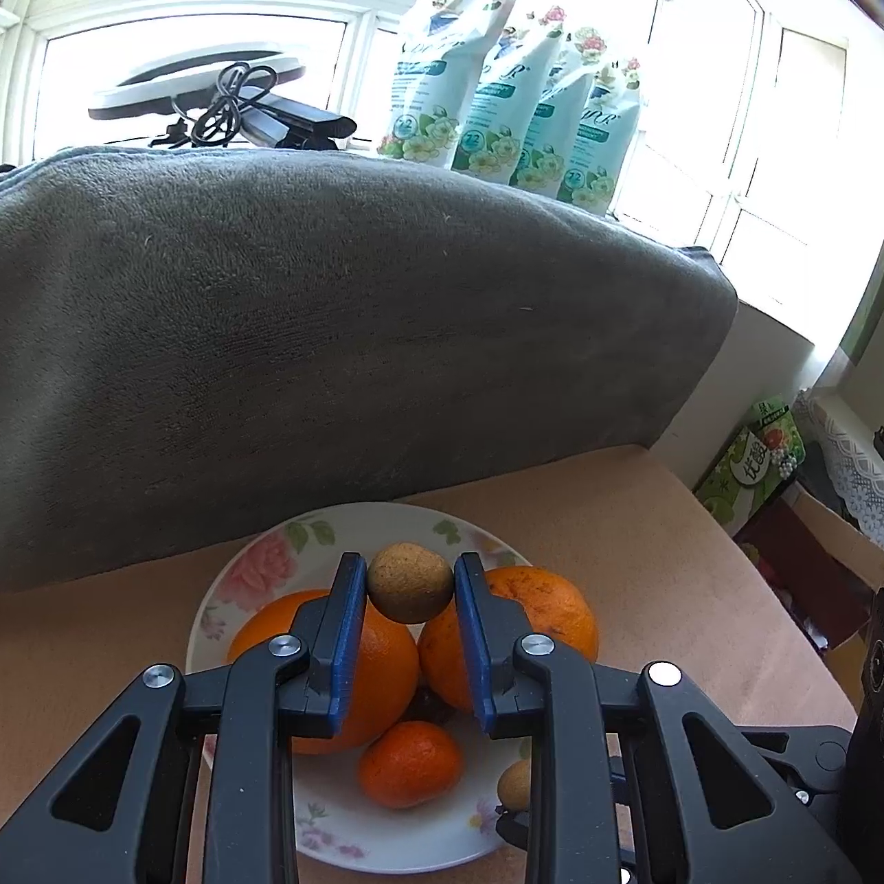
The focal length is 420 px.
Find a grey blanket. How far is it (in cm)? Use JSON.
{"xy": [196, 348], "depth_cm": 11.8}
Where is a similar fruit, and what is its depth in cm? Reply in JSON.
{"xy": [413, 764], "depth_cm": 12.1}
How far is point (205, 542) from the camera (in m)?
0.190
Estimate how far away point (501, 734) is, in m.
0.066
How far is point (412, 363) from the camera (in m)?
0.175
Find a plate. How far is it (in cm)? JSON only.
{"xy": [272, 565], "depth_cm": 18.8}
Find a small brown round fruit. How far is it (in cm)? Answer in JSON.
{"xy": [409, 581], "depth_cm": 11.2}
